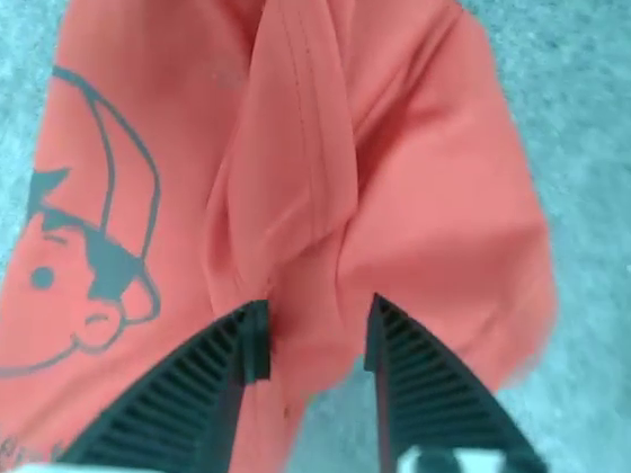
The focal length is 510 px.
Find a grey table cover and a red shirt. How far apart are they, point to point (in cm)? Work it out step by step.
Grey table cover: pixel (593, 92), depth ≈ 18.9 cm
Red shirt: pixel (424, 184), depth ≈ 17.3 cm
Difference in the image plane ≈ 7.5 cm
Depth difference = 18.9 - 17.3 = 1.6 cm
Total distance = √(difference in the image plane² + depth difference²) = √(7.5² + 1.6²) = 7.7 cm
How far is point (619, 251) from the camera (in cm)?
19.5
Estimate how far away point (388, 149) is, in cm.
17.3
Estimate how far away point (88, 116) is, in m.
0.20
